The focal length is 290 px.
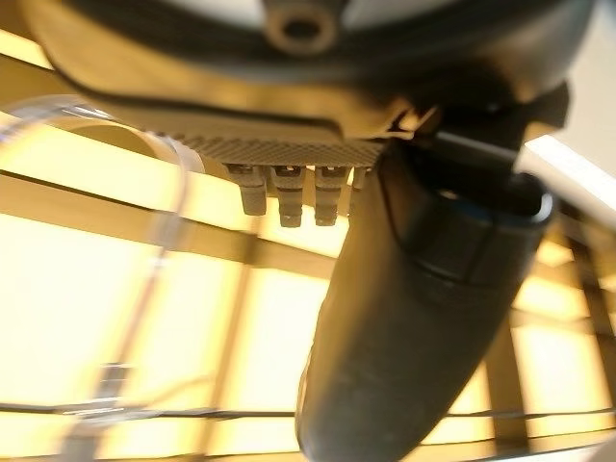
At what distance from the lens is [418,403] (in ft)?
0.232

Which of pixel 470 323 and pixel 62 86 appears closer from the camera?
pixel 470 323

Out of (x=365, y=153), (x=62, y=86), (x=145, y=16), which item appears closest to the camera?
(x=145, y=16)

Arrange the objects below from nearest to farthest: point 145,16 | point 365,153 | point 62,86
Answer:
point 145,16
point 365,153
point 62,86

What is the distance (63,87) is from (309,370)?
48.7cm

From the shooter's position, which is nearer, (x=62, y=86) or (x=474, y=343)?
(x=474, y=343)

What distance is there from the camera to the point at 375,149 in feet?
0.216

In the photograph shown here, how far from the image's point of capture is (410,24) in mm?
46

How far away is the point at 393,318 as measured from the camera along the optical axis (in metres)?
0.061

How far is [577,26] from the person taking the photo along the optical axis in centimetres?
4.3

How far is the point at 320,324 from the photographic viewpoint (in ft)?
0.284

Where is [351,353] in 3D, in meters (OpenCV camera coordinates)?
(0.007, 0.027, 0.071)

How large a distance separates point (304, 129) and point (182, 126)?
0.027m

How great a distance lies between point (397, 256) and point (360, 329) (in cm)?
2.1

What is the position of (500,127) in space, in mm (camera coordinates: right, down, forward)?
(32, -20, 52)

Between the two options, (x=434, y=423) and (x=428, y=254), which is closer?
(x=428, y=254)

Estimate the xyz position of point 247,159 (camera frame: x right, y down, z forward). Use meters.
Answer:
(-0.020, -0.023, 0.080)

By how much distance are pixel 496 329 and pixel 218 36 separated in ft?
0.249

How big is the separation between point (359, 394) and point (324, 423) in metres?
0.021

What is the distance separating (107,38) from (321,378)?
0.283ft

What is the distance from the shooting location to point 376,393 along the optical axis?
71 mm

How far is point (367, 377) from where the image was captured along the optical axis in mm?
70

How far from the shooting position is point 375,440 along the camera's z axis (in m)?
0.081
